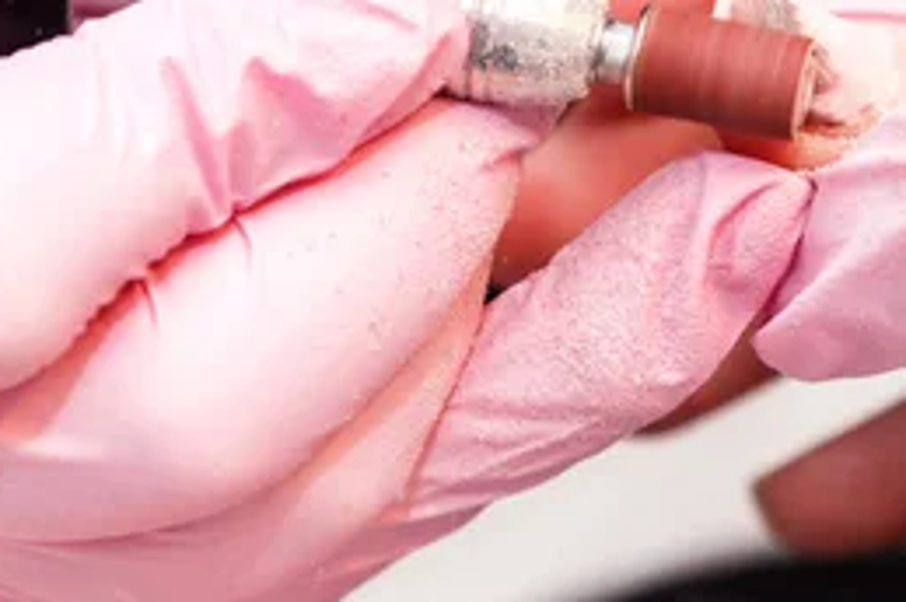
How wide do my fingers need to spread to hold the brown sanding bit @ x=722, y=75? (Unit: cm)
About 0.8 cm
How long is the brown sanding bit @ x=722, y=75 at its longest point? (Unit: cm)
About 1.4 cm
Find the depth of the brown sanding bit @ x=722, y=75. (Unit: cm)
About 22.1 cm
